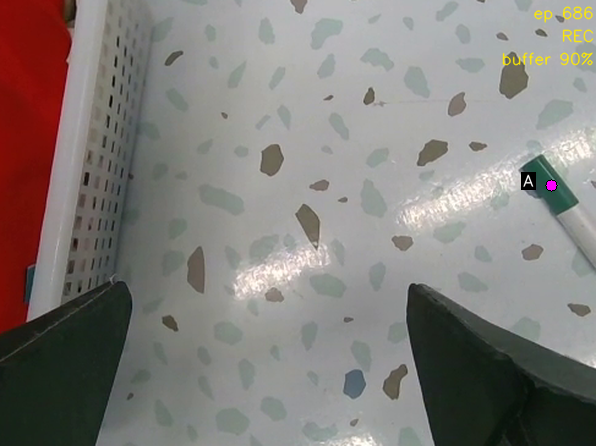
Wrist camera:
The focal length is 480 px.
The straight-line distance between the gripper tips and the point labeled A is 171 millimetres.
